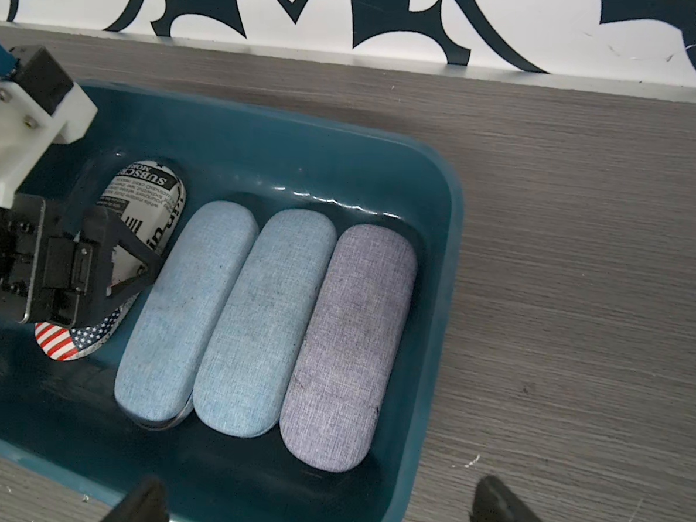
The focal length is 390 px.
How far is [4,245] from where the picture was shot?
0.668 ft

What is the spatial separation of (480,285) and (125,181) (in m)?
0.294

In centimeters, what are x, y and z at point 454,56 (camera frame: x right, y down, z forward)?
(10.4, -18.9, 40.2)

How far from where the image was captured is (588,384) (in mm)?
277

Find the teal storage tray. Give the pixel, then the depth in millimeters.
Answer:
(439, 304), 227 millimeters

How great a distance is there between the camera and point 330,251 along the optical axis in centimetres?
27.8

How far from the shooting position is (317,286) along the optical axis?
266 millimetres

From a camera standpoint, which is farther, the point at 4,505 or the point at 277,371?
the point at 4,505

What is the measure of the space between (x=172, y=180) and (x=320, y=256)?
0.463ft

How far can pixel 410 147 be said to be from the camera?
267 mm

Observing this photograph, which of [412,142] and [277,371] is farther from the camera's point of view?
[412,142]

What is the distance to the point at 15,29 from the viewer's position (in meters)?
0.478

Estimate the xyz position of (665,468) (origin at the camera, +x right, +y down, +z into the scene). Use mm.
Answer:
(198, 121, 256)

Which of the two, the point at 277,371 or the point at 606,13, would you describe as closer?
the point at 277,371

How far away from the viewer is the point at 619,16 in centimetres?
34.8

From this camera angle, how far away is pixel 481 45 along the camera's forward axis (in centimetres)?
38.9

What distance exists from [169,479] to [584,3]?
46.1 cm

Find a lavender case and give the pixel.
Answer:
(349, 343)

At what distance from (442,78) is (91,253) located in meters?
0.335
